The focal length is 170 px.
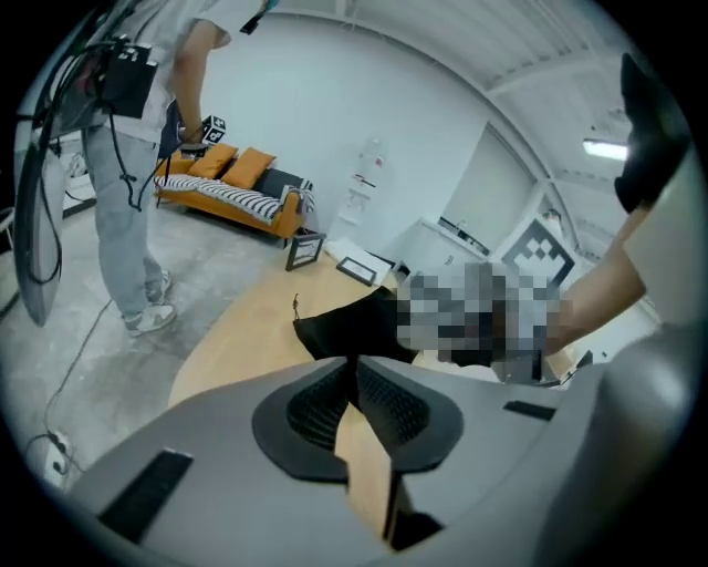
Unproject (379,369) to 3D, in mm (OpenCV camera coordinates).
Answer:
(16, 52, 87)

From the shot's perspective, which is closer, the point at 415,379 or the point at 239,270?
the point at 415,379

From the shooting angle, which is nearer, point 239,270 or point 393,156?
point 239,270

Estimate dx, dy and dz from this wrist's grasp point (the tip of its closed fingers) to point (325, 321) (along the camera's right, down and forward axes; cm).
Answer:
(-6.8, 4.8, 26.1)

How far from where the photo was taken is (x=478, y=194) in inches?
75.45

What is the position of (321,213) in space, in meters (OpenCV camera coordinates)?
(-0.363, -0.760, 1.872)

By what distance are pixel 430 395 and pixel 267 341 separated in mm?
299

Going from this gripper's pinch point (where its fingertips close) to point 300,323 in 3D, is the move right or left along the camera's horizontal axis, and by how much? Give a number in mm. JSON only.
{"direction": "left", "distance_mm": 117}

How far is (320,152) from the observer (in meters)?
1.531

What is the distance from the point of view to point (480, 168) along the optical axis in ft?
5.708

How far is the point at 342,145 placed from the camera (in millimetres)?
1507

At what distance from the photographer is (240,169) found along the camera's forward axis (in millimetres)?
1349

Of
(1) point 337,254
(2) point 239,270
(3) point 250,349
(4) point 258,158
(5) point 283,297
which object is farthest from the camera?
(4) point 258,158

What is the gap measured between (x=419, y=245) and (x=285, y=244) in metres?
1.453

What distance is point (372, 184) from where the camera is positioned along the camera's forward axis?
1.471 m

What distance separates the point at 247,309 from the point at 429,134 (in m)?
2.320

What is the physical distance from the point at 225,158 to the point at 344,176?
4.439 feet

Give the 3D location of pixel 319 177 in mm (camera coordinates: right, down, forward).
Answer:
(-366, -1110, 1670)

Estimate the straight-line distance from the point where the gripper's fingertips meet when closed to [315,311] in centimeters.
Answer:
30.3

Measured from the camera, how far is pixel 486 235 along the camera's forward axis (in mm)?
2210

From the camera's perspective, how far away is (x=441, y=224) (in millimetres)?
2131

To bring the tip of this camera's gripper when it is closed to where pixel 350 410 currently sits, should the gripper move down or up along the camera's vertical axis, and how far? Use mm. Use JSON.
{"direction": "down", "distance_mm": 173}

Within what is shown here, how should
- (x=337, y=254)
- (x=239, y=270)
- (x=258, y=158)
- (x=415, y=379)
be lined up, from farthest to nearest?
(x=258, y=158) → (x=239, y=270) → (x=337, y=254) → (x=415, y=379)

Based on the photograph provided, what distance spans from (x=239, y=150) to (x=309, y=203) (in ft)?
3.827

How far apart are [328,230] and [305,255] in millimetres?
1545

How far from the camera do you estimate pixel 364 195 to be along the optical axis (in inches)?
59.66

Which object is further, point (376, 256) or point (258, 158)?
point (376, 256)
